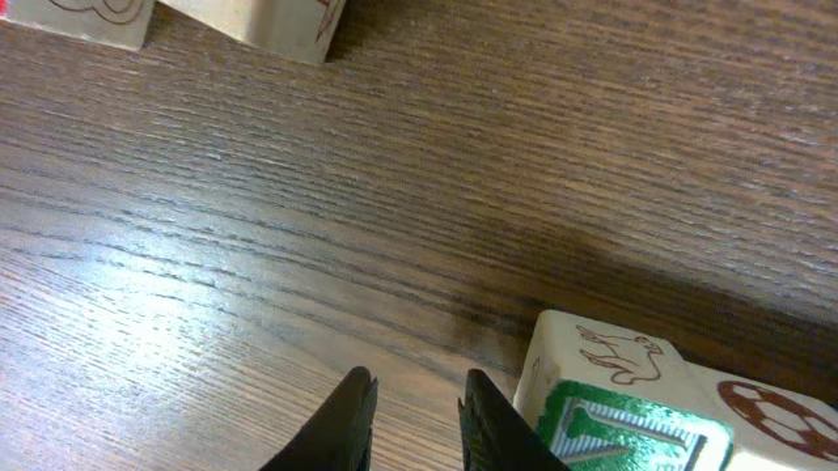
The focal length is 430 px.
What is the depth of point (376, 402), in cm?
11.4
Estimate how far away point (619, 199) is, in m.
0.091
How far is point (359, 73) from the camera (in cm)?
9.7
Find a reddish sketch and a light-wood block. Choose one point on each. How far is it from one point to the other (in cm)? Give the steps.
Reddish sketch: at (626, 359), depth ≈ 8.3 cm
Light-wood block: at (109, 21), depth ≈ 9.6 cm
Difference in the image plane ≈ 13.3 cm
Depth difference = 9.6 - 8.3 = 1.3 cm
Distance = √(difference in the image plane² + depth difference²) = √(13.3² + 1.3²) = 13.4 cm
